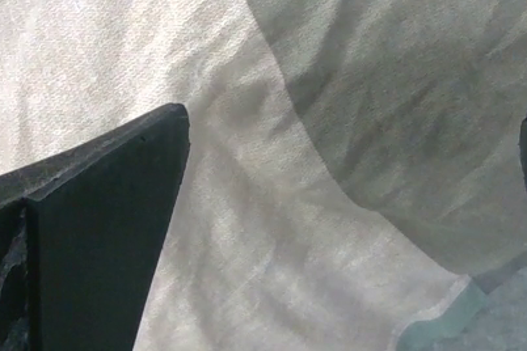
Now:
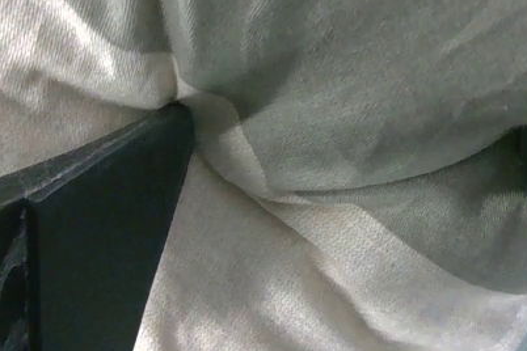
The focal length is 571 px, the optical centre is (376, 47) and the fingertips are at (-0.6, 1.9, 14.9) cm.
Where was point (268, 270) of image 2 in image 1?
[284, 254]
